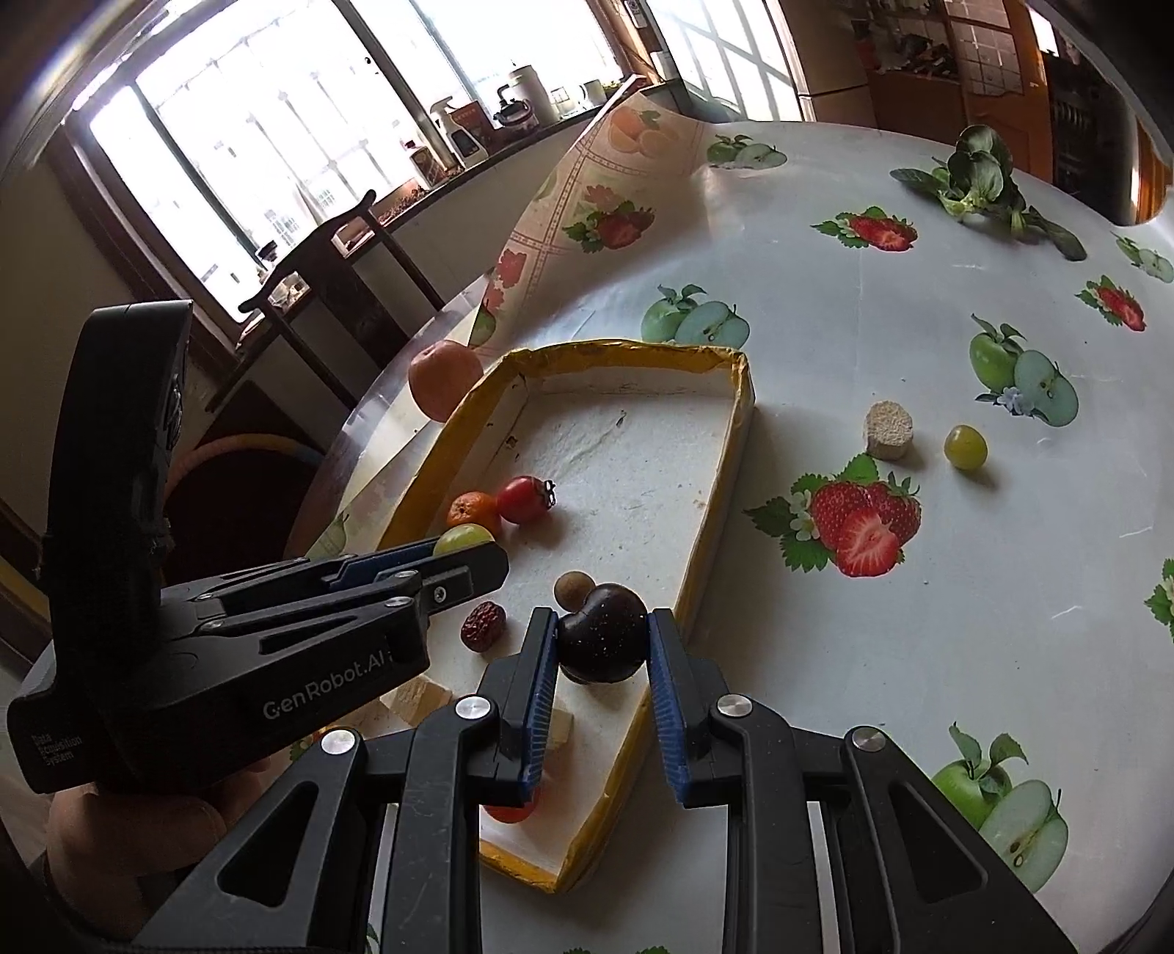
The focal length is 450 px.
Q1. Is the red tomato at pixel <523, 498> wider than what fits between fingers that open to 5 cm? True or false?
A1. False

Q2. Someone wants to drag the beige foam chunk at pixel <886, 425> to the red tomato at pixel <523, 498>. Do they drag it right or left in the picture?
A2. left

